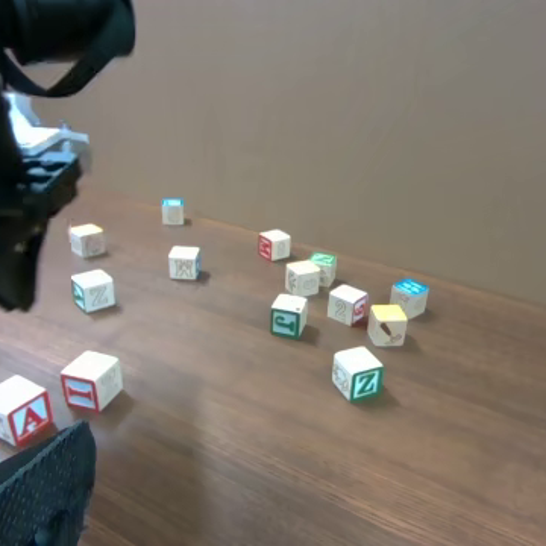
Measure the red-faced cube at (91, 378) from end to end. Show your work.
Physical size ≈ 4.2 cm
Opposite edges: (91, 352), (91, 410)
Size in pixels = 410 - 352 = 58 px
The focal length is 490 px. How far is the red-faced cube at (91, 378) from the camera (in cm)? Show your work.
Distance = focal length · physical size / size in pixels = 490 · 4.2 / 58 = 35.5 cm
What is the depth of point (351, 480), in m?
0.326
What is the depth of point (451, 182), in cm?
59.8
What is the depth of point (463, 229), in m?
0.612
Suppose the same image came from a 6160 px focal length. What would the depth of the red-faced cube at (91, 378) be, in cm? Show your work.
Distance = focal length · physical size / size in pixels = 6160 · 4.2 / 58 = 446.1 cm
